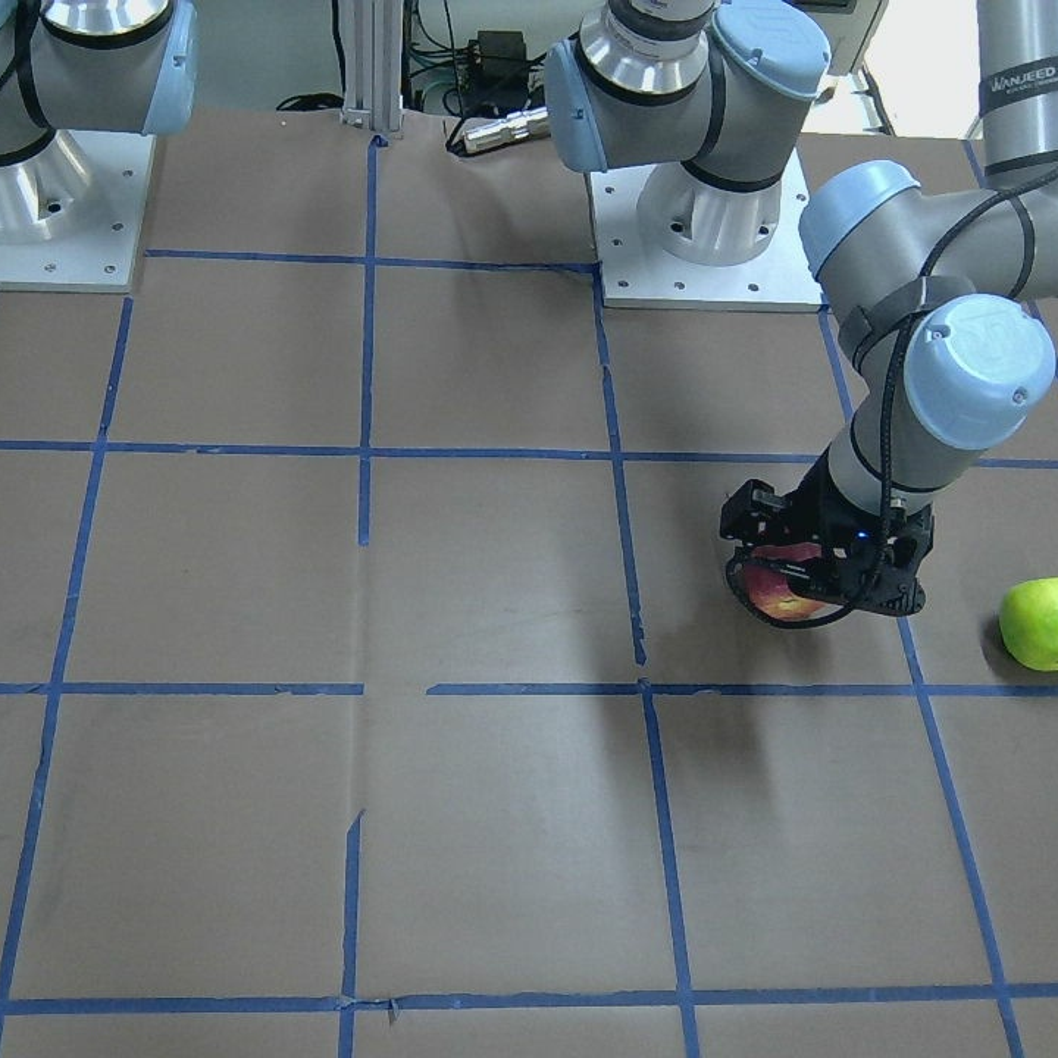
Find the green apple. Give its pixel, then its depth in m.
(1045, 623), 0.841 m
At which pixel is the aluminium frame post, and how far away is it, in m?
(372, 28), 1.087 m
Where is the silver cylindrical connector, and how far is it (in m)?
(525, 127), 1.178 m
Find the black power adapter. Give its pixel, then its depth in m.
(498, 60), 2.229 m
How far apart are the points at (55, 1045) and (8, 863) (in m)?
0.14
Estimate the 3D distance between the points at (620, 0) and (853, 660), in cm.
58.7
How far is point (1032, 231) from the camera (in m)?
0.63
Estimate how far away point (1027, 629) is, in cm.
85.1
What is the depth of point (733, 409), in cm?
102.0
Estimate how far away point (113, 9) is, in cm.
86.8
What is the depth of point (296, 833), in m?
0.79
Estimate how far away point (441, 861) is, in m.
0.78
